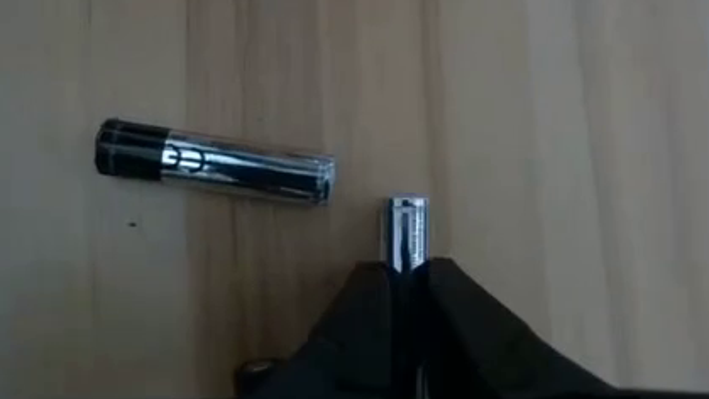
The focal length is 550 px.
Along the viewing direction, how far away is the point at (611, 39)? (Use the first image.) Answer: ~121 mm
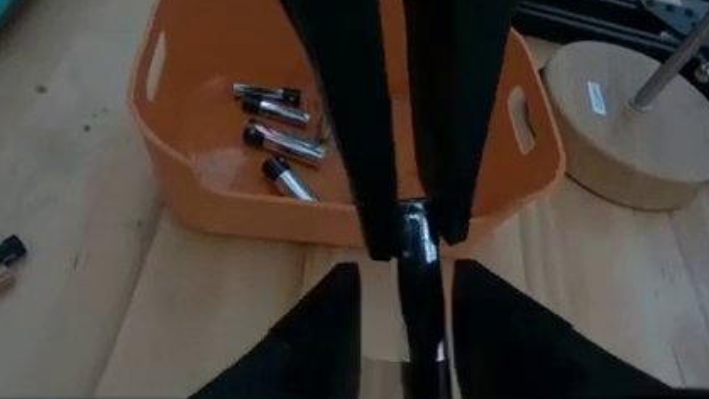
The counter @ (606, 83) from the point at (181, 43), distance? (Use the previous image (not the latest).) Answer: ~90 mm
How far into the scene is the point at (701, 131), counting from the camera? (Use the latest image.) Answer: ~390 mm
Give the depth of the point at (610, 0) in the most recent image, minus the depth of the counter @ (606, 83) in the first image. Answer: 382 mm
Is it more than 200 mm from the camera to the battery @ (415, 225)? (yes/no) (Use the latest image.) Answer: No
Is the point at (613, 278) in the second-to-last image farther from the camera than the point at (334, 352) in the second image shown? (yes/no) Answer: Yes
